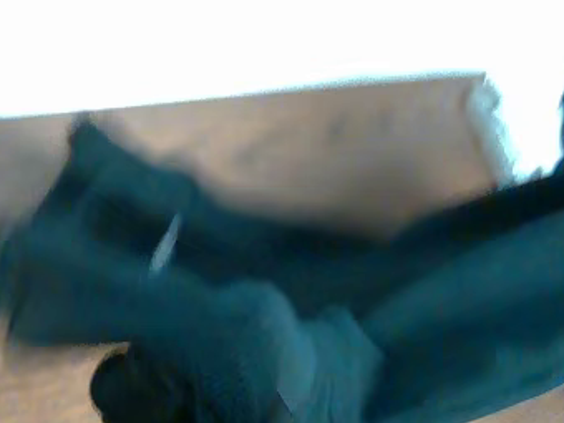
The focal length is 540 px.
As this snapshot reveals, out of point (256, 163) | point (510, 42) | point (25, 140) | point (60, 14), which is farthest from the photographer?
point (510, 42)

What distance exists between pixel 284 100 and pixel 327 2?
165mm

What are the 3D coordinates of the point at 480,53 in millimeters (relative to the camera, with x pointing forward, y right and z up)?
(850, 298, 239)

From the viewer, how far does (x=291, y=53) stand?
665 mm

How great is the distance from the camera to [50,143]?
576 millimetres

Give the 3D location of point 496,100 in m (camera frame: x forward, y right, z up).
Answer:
(0.882, 0.335, 0.174)

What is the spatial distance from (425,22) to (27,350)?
0.613 metres

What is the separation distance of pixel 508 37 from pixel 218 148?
488 millimetres

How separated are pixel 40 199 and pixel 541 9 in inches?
28.80

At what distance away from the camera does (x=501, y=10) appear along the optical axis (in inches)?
30.39

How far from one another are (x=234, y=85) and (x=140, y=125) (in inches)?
5.09

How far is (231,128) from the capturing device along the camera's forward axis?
68.5cm

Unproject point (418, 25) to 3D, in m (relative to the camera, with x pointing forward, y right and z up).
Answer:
(0.723, 0.176, 0.242)

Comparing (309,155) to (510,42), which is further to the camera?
(510,42)

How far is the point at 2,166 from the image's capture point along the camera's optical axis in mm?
541

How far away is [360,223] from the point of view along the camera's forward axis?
682 millimetres

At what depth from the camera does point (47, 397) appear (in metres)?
0.445

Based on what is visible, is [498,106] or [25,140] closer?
[25,140]

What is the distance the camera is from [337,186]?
27.56 inches

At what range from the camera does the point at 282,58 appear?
0.668m

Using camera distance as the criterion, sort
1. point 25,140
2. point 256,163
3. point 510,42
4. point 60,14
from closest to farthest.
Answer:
1. point 60,14
2. point 25,140
3. point 256,163
4. point 510,42

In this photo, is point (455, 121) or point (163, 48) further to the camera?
point (455, 121)

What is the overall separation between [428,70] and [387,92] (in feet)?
0.218
